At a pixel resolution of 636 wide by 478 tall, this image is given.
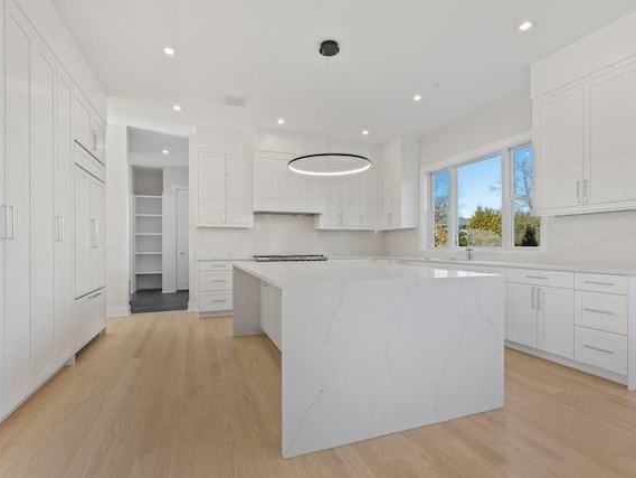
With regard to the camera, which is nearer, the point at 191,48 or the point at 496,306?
the point at 496,306

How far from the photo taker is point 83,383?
254 cm

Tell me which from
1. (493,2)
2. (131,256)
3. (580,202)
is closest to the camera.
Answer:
(493,2)

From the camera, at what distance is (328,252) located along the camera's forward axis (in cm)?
614

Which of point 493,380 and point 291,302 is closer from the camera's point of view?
point 291,302

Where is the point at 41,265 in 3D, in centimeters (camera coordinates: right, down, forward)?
(-191, 19, 231)

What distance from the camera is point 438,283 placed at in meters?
1.96

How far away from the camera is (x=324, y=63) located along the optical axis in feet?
10.8

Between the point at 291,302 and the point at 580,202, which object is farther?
the point at 580,202

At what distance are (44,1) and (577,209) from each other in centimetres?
453

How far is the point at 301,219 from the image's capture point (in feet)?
19.6

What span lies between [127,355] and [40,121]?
6.97ft

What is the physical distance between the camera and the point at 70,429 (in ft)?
6.21

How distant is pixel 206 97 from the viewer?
4.08 meters

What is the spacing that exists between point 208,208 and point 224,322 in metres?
1.75

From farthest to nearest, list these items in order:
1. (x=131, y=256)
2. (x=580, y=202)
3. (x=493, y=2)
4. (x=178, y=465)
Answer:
1. (x=131, y=256)
2. (x=580, y=202)
3. (x=493, y=2)
4. (x=178, y=465)

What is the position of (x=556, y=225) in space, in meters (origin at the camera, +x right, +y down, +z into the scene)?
(2.42, -0.14, 3.46)

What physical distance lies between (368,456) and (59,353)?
2474mm

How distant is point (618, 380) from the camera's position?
257 cm

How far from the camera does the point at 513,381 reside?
8.56ft

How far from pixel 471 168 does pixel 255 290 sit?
3.46 m

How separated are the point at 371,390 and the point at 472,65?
3.22 meters

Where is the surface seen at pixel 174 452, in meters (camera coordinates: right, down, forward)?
(-0.71, 1.07, 1.67)
